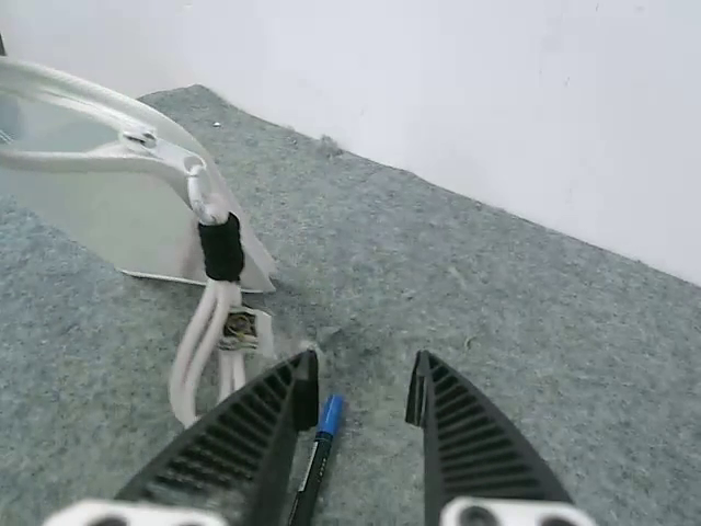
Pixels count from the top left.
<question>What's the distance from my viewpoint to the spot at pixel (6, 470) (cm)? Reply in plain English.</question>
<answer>It's roughly 24.9 centimeters from the lens.</answer>
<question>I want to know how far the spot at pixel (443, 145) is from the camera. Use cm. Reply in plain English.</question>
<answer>I'd estimate 45.1 centimeters.</answer>
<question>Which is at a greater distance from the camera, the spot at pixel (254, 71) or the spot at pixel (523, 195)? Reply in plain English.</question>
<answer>My answer is the spot at pixel (254, 71).</answer>
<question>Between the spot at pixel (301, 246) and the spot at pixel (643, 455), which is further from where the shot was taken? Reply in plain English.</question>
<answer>Probably the spot at pixel (301, 246).</answer>
